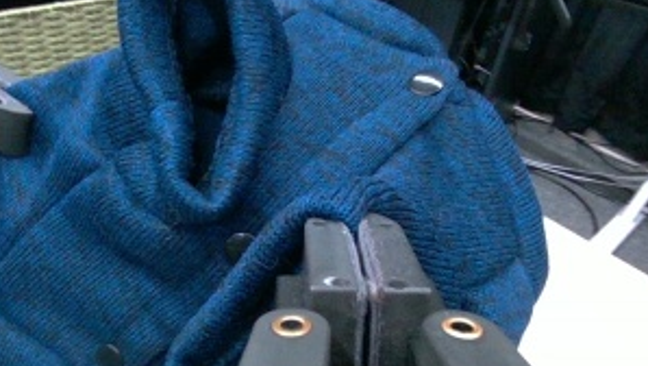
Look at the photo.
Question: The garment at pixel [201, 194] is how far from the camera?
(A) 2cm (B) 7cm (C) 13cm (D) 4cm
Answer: C

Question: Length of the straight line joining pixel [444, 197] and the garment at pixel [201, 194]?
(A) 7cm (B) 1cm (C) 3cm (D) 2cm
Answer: A

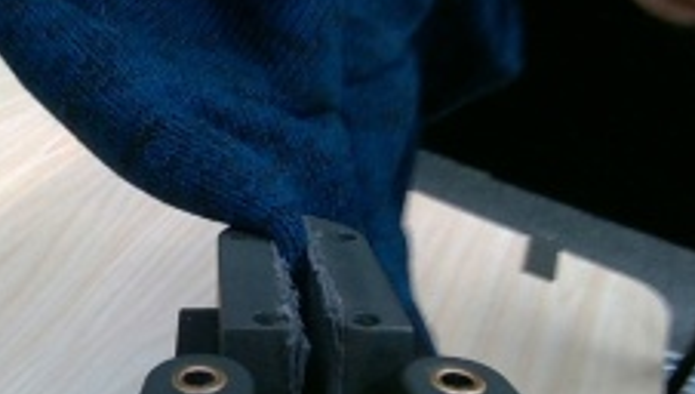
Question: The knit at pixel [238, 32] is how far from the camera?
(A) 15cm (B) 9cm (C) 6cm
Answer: A

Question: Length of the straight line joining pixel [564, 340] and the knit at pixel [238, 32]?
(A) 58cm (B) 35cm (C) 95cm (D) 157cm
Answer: B

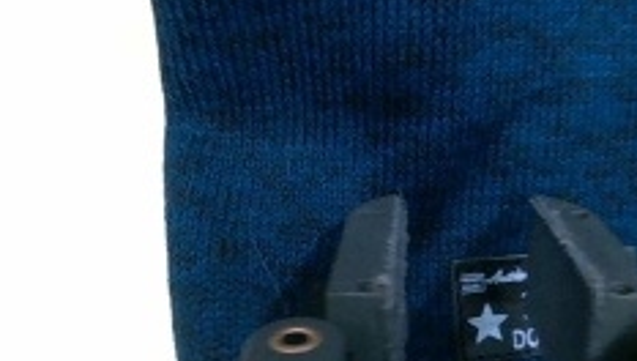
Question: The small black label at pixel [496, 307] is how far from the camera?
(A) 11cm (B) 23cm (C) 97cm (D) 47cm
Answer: A

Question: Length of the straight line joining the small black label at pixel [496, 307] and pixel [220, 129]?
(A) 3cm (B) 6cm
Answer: B

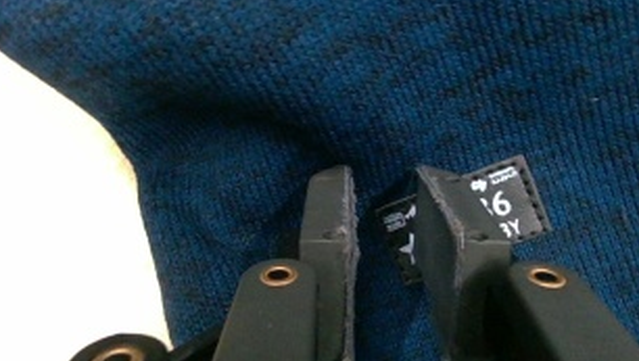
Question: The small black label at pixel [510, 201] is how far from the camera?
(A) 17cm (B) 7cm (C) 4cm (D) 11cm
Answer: D

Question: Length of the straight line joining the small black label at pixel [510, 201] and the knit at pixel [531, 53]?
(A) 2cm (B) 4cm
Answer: B

